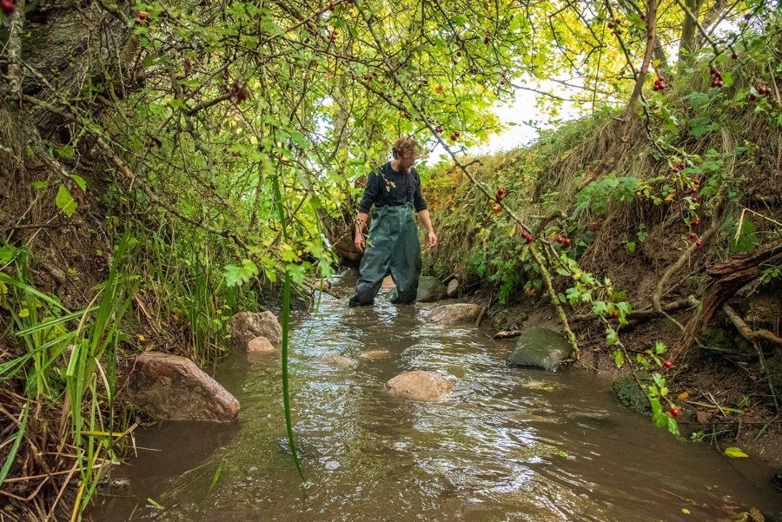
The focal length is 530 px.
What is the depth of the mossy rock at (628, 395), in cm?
343.9
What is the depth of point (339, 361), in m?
4.275
